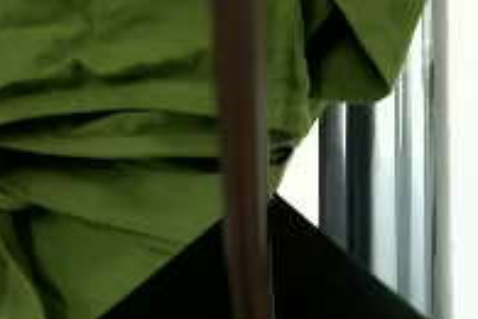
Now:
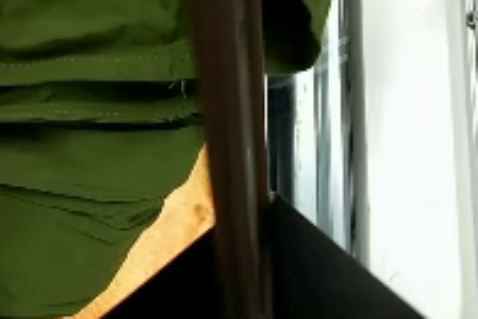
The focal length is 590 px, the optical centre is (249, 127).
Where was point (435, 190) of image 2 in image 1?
out of view
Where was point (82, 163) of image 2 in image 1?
[159, 196]
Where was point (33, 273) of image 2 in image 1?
[111, 298]
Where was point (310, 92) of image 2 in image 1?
[391, 110]
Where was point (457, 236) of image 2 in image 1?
out of view
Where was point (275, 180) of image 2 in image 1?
[352, 202]
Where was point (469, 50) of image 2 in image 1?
out of view
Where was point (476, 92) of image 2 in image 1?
out of view
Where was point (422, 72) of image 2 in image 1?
out of view
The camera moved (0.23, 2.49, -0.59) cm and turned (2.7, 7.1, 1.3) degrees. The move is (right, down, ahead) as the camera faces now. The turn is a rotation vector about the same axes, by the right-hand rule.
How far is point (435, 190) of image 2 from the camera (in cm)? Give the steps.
In image 1: out of view, so can't triangulate
Estimated depth ≈ 34.8 cm
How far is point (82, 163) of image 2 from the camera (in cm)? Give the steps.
In image 1: (159, 196)
Lens distortion: small
With the camera's turn undone = (159, 196) rotated by (-2.7, -7.1, -1.3) degrees = (83, 230)
Disparity in y = 230 - 163 = 67 px
Pixels from centre = 230 - 127 = 103 px
Depth = (focal length × move down - pixels from centre × move ahead) / disparity = (590 × 2.49 - 103 × (-0.59)) / 67 = (1469.1 - (-60.77)) / 67 = 1529.87 / 67 = 22.8 cm
